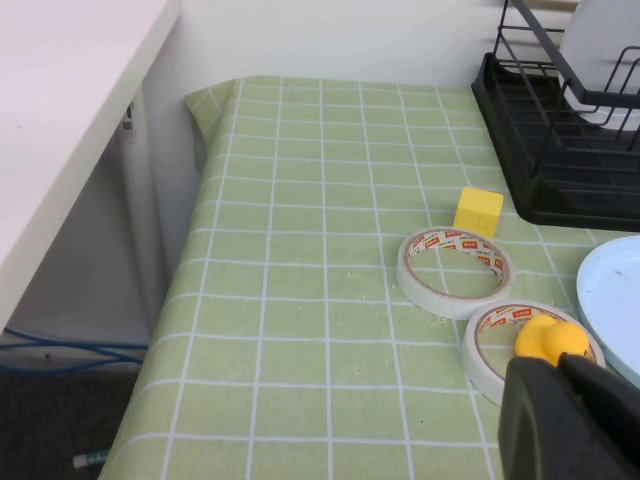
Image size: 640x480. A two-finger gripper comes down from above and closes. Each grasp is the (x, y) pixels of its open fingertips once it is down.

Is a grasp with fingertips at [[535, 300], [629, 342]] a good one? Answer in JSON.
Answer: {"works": false, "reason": "misses"}

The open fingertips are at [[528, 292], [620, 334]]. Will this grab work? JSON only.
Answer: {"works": false, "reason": "misses"}

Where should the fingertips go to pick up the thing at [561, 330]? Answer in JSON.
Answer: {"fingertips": [[517, 320], [616, 364]]}

